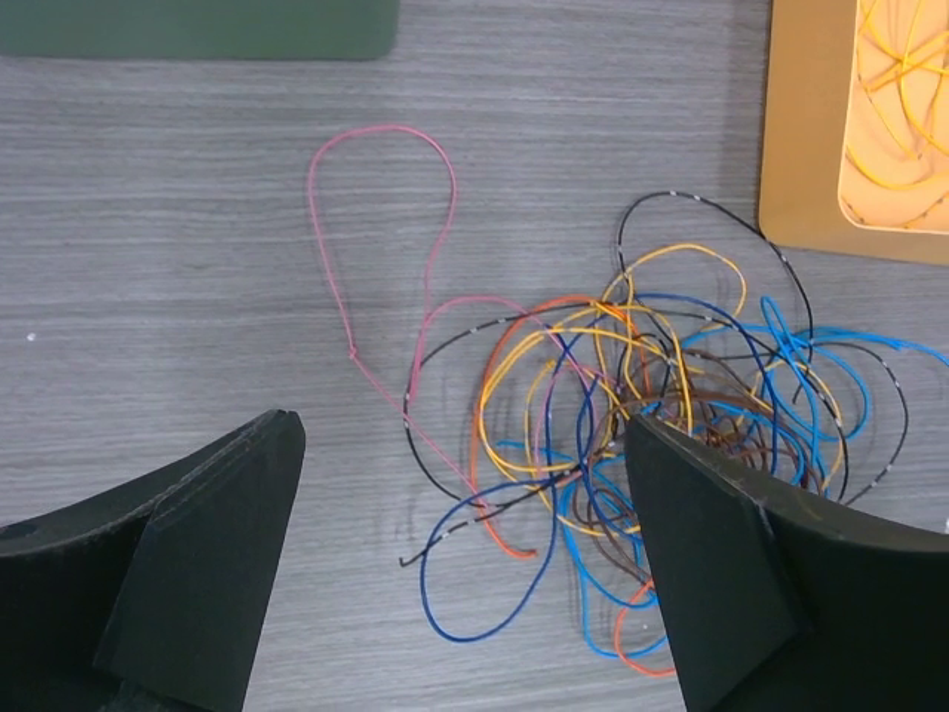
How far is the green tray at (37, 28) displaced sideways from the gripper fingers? 17.7 cm to the left.
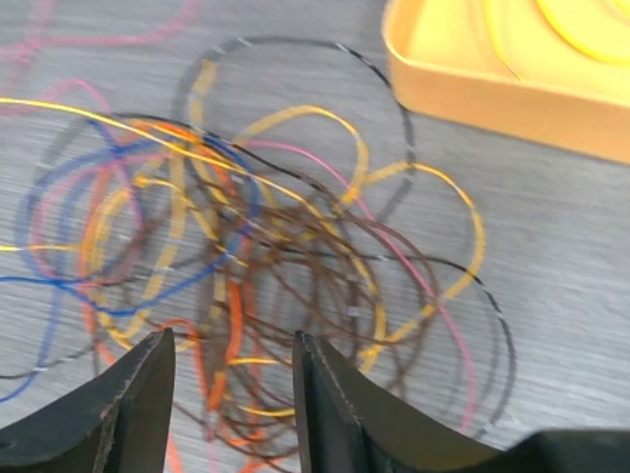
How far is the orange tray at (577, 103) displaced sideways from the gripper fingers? 11.6 cm to the right.
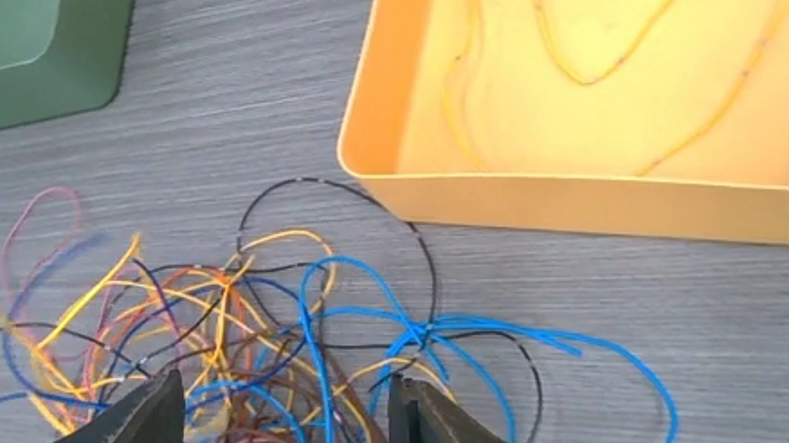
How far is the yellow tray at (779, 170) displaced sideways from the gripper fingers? 18.6 cm to the right.
